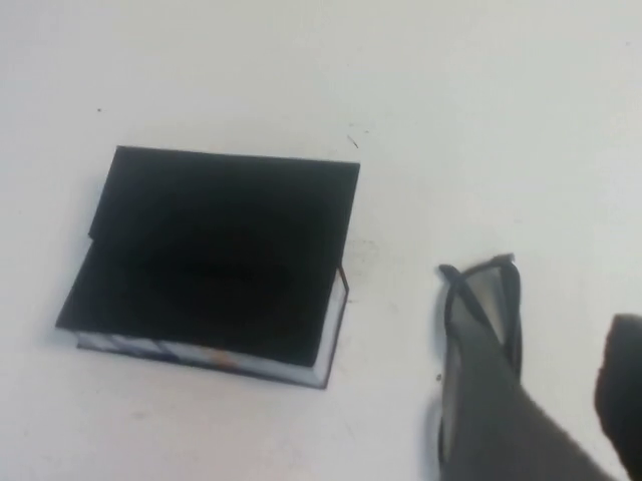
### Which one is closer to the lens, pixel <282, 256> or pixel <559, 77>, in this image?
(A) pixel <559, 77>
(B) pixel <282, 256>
(B) pixel <282, 256>

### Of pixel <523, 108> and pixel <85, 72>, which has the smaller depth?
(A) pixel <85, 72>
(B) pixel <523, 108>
(B) pixel <523, 108>

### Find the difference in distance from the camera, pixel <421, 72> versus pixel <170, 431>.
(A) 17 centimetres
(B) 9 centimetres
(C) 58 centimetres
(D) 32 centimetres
(B) 9 centimetres

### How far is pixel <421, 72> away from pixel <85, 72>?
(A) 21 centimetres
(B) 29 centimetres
(B) 29 centimetres

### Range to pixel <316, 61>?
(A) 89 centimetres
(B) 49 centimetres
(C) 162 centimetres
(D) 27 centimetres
(B) 49 centimetres

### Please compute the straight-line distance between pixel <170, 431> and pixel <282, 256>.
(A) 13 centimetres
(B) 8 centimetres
(A) 13 centimetres

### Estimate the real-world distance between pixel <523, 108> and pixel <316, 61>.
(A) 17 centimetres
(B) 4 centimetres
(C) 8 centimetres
(A) 17 centimetres

